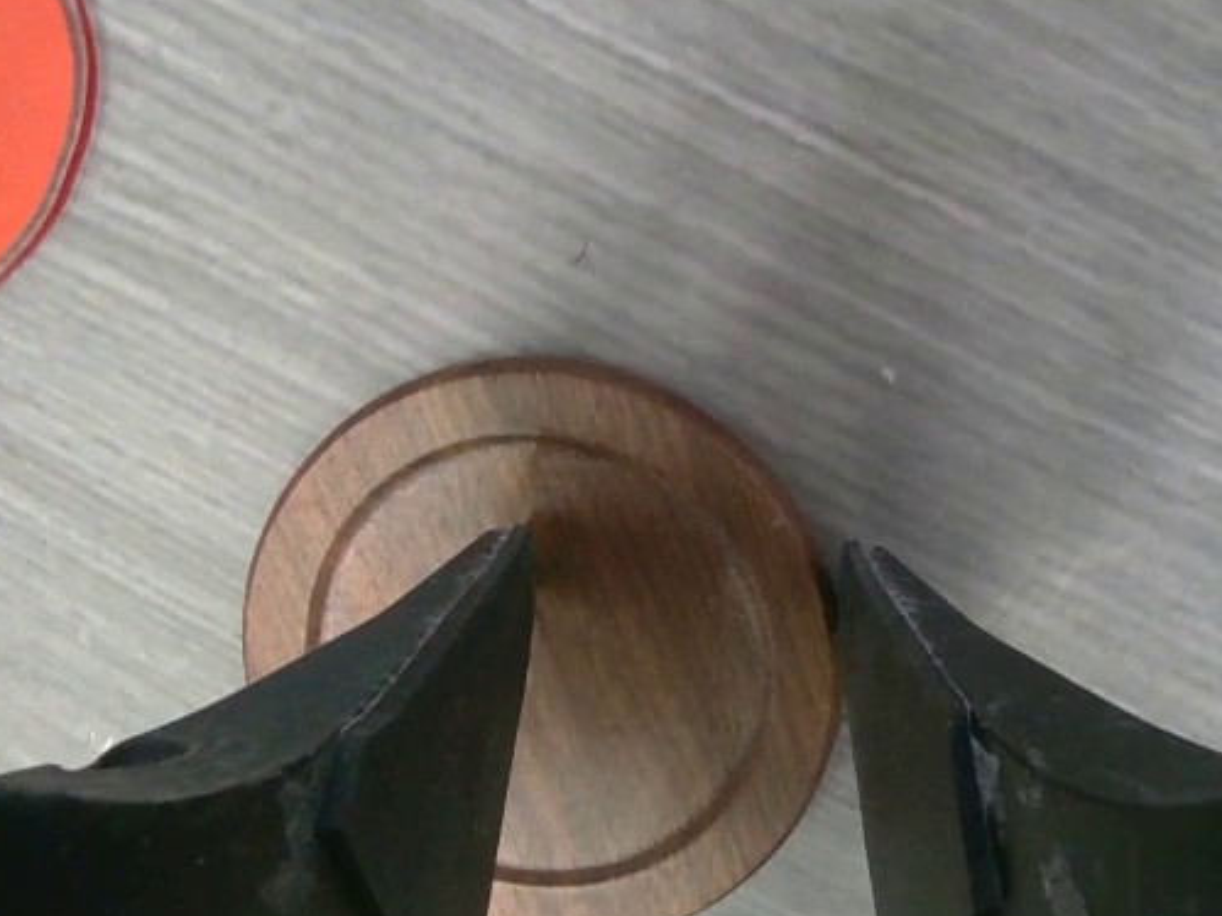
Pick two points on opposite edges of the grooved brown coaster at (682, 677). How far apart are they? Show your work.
Real span ≈ 8.7 cm
Edges: (361, 414), (770, 853)
Span in the image = sqrt((770 - 361)^2 + (853 - 414)^2) = 600 px
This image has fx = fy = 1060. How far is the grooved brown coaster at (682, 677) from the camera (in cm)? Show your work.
Depth = focal length * real span / span in the image = 1060 * 8.7 / 600 = 15.4 cm
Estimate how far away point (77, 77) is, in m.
0.152
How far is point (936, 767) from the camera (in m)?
0.085
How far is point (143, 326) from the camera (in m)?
0.160
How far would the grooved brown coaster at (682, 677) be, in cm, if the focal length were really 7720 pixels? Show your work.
Depth = focal length * real span / span in the image = 7720 * 8.7 / 600 = 111.9 cm
